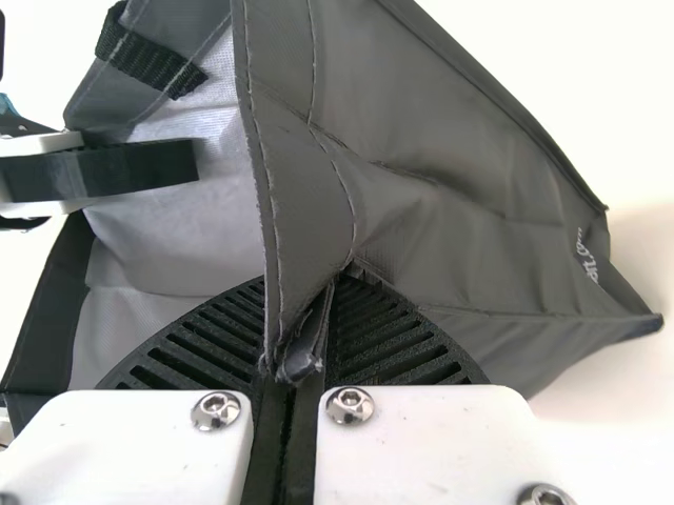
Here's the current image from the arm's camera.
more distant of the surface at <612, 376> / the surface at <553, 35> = the surface at <553, 35>
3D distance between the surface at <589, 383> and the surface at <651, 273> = 12.0 cm
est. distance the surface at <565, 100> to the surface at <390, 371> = 57.1 cm
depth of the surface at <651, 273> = 38.5 cm
